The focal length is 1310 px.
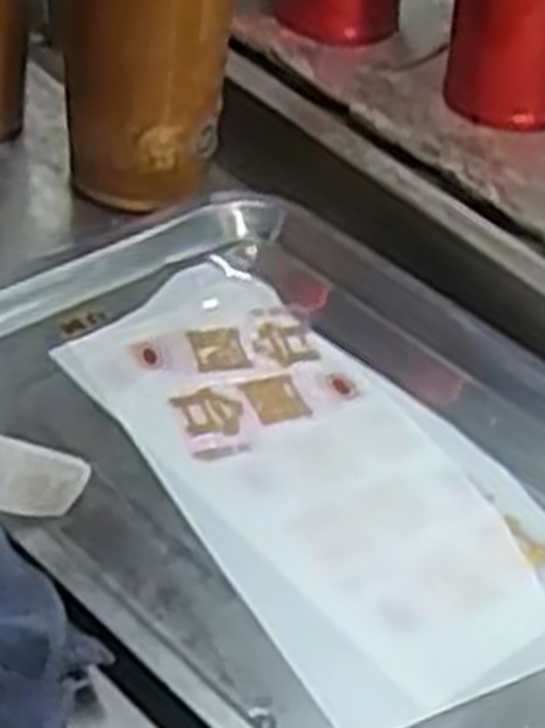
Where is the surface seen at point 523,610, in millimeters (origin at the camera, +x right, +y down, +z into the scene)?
(101, 99, 522)

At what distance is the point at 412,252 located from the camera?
67.4 cm

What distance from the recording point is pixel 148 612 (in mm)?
486

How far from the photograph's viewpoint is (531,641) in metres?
0.509

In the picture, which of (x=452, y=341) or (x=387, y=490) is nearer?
(x=387, y=490)

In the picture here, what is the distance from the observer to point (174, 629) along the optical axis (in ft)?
1.585

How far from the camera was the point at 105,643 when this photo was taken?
0.459m

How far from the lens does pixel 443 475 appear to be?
581 mm

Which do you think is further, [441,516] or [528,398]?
[528,398]

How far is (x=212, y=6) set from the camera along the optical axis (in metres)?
0.671

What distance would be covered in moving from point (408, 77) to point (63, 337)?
334 mm

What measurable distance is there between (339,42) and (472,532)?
427 mm

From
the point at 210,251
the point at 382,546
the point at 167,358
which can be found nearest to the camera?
the point at 382,546

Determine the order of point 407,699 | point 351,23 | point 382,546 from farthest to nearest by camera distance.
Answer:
point 351,23 → point 382,546 → point 407,699

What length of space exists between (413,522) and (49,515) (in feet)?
0.514

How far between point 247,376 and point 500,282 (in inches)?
5.34

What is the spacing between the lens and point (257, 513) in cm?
55.0

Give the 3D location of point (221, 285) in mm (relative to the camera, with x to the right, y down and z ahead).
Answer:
(-26, -40, 677)

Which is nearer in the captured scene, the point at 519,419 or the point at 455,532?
the point at 455,532

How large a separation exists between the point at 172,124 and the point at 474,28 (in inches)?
8.25

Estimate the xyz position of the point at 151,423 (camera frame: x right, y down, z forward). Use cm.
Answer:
(-5.4, 2.7, 58.5)

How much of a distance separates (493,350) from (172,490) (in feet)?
0.631

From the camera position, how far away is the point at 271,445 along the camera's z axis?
585mm
